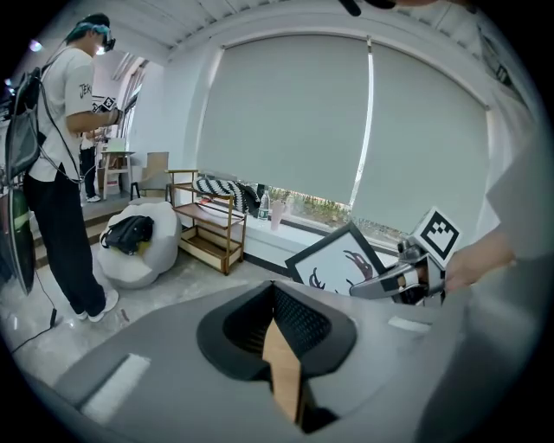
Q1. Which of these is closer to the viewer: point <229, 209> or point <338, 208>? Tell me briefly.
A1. I'd say point <229, 209>.

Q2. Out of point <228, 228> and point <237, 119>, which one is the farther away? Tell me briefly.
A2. I'd go with point <237, 119>.

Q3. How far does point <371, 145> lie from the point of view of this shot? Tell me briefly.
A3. Roughly 32.9 inches from the viewpoint.

